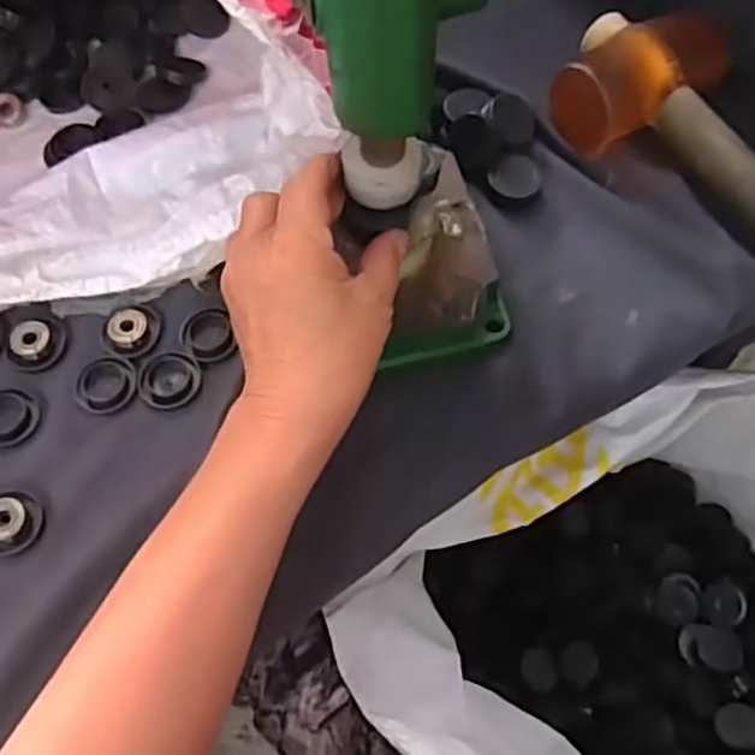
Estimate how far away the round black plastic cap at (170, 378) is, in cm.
42.6
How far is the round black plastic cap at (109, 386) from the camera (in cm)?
43.0
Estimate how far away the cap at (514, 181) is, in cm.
48.0
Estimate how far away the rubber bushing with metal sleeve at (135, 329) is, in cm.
43.7
